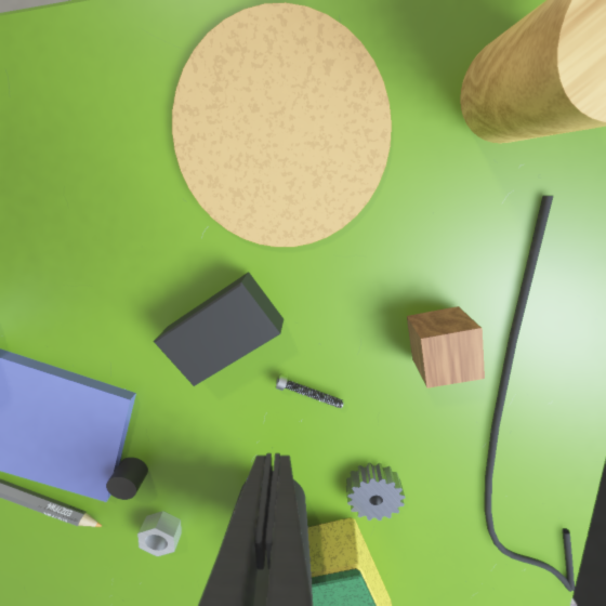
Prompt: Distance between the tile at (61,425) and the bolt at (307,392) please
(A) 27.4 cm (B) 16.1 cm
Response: (B)

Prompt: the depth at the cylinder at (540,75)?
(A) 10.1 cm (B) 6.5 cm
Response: (A)

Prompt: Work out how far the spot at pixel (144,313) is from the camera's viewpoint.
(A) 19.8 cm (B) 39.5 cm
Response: (A)

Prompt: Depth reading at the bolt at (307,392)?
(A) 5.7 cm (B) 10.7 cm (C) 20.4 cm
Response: (C)

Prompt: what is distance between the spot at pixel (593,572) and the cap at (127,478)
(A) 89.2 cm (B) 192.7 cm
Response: (A)

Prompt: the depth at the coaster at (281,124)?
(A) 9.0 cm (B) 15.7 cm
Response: (B)

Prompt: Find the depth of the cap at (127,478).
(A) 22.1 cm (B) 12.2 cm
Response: (A)

